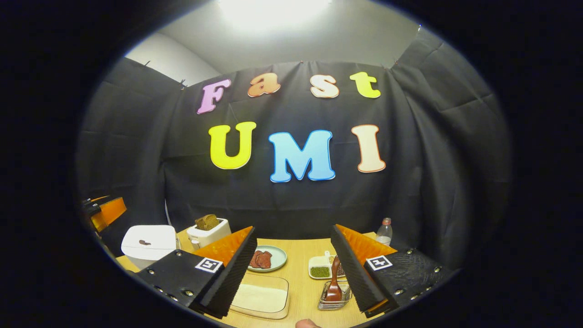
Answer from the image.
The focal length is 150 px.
Input: When you look at this photo, can you tell me which of the two, the table at [300, 254] or point [184, 140], is positioned farther away from the camera that took it?
Output: Point [184, 140]
Input: When you look at this photo, can you tell me which of the two, point [249, 212] or point [350, 250], is positioned farther away from the camera that took it?
Output: Point [249, 212]
Input: When you look at this photo, can you tell me which of the two, point [207, 93] or point [368, 210], is positioned farther away from the camera that took it?
Output: Point [207, 93]
Input: Find the real distance, not the image one, between point [350, 250] and the table at [300, 254].
Output: 579 millimetres
Input: What is the distance between the camera and point [411, 192]?
Output: 608 millimetres
Input: I'd like the distance from the camera to point [228, 193].
Output: 794 millimetres
